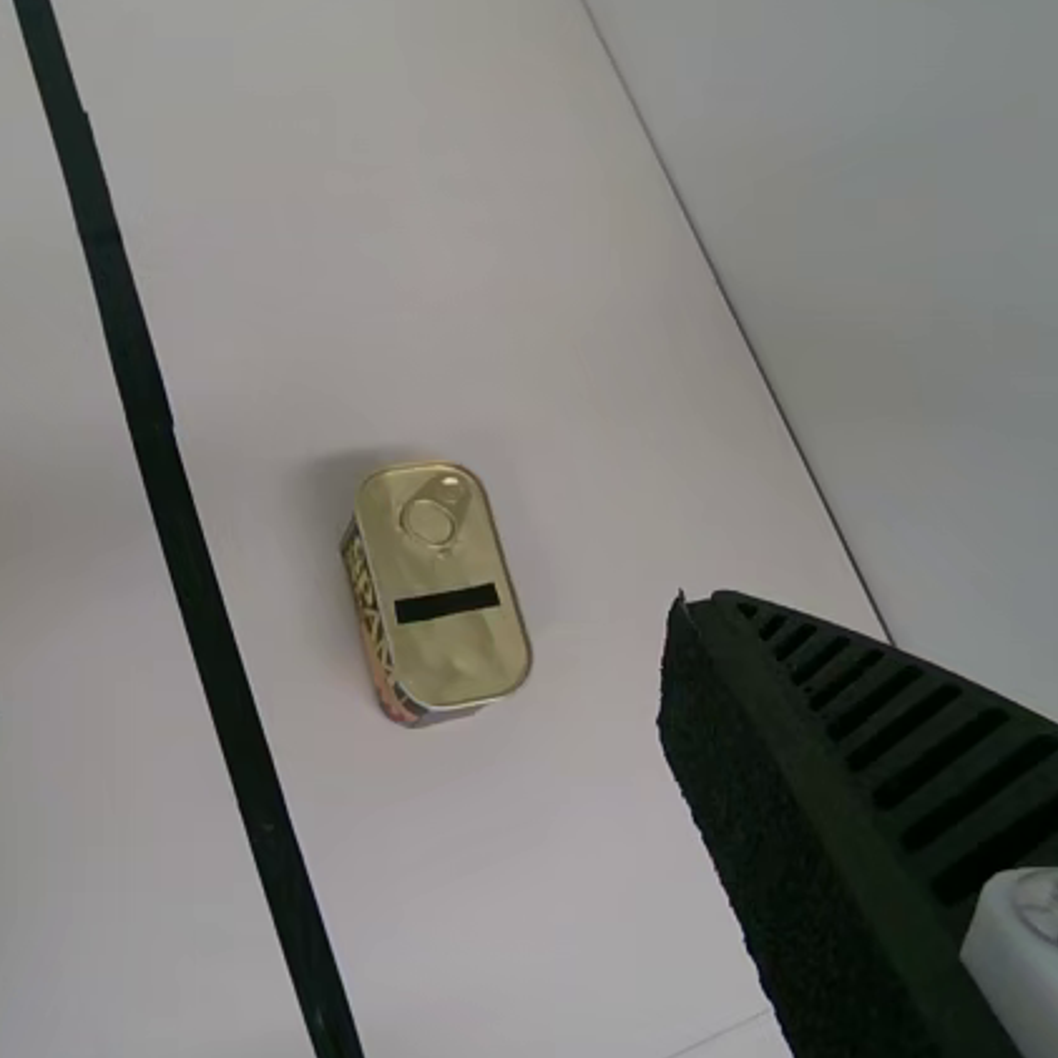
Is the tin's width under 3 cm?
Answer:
No.
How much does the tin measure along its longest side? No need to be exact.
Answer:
10 cm.
